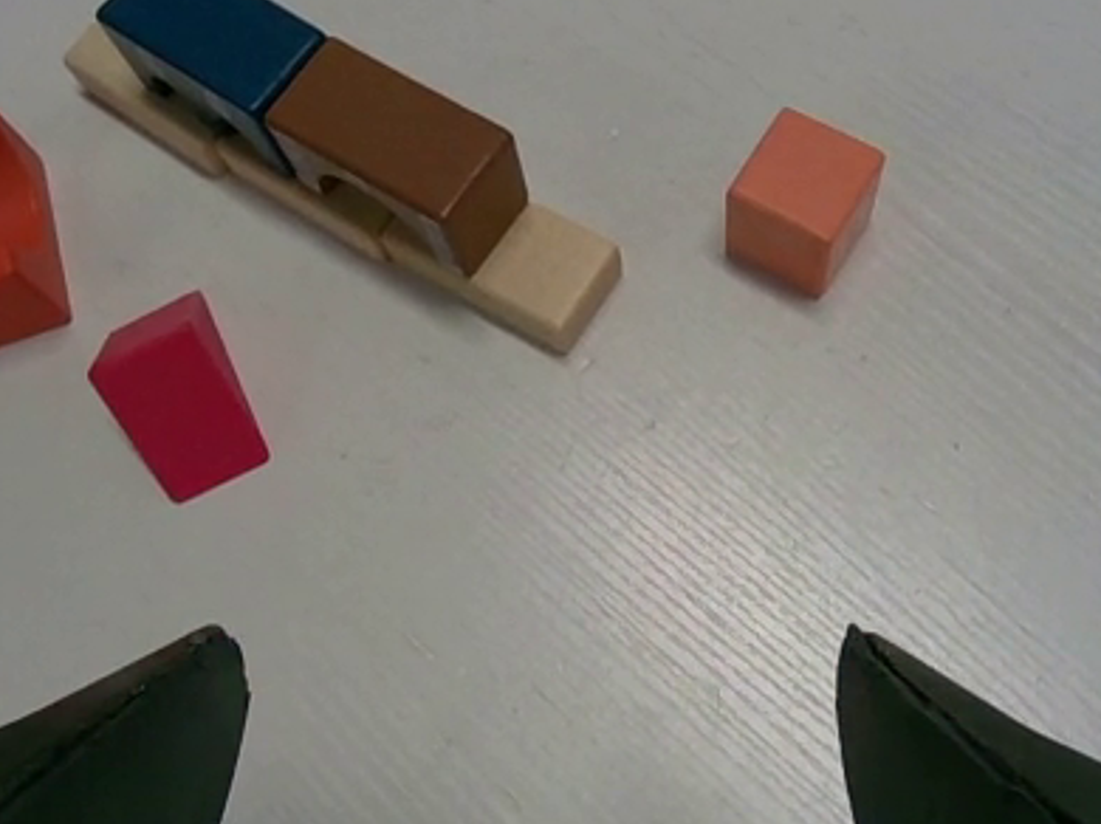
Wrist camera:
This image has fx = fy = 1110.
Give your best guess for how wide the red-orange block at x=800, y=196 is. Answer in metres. About 0.033 m, judging by the image.
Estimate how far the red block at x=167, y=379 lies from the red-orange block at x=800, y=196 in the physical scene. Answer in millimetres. Around 167 mm, point to point.
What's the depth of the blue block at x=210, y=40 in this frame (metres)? 0.286 m, roughly.
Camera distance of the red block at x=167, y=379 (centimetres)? It's roughly 28.4 cm from the lens.
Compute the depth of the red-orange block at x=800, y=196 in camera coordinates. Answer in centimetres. The depth is 27.4 cm.
